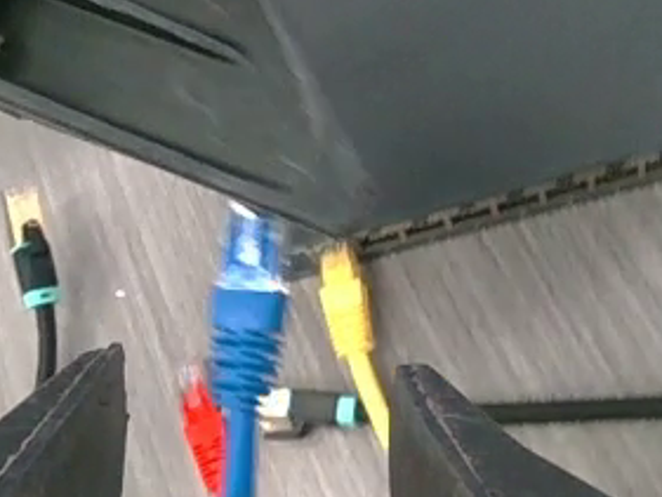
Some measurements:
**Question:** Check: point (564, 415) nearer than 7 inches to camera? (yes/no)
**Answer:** No

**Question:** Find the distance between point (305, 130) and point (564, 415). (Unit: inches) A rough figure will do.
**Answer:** Around 6 inches

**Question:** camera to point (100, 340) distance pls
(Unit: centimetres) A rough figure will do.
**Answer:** Around 35 centimetres

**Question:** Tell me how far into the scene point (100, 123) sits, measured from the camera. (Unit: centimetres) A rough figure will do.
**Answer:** Around 18 centimetres

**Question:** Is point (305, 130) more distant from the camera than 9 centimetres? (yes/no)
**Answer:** Yes

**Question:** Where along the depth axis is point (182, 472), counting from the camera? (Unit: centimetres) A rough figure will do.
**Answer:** Around 33 centimetres

